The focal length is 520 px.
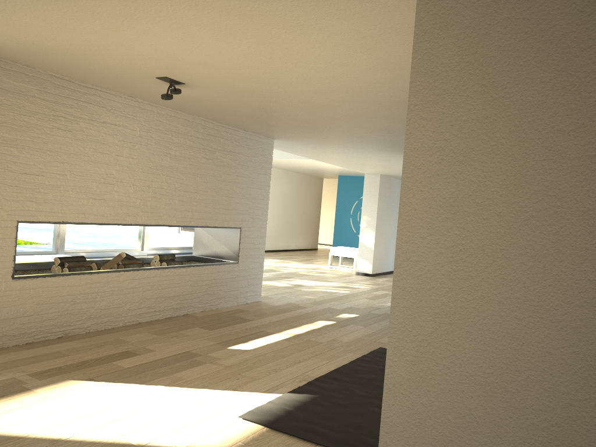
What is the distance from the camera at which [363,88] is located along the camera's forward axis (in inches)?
134

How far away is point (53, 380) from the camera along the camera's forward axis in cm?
302

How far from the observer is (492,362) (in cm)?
146

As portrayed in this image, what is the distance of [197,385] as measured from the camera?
3154mm

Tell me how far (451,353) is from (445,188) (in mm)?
488

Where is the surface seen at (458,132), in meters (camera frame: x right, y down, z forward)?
(0.48, -0.25, 1.53)

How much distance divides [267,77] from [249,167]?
2.54m

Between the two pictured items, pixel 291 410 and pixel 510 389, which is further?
pixel 291 410

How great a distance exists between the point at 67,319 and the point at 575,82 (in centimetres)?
379

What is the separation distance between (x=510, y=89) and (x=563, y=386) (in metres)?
0.82

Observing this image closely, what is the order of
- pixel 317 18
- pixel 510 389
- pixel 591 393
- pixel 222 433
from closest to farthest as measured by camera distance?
1. pixel 591 393
2. pixel 510 389
3. pixel 317 18
4. pixel 222 433

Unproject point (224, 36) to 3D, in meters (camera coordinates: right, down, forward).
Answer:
(-0.37, -0.91, 2.60)

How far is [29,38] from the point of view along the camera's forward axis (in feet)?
9.52

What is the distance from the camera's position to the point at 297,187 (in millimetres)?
14430

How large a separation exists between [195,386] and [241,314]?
7.35ft

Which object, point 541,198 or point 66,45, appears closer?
point 541,198

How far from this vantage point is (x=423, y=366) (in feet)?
5.12

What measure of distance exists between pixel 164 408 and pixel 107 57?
2098 millimetres

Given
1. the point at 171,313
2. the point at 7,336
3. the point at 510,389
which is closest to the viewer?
the point at 510,389

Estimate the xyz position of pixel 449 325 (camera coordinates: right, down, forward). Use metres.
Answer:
(0.45, 0.32, 1.53)

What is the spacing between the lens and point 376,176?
9788 mm

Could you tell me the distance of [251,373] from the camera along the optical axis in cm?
345
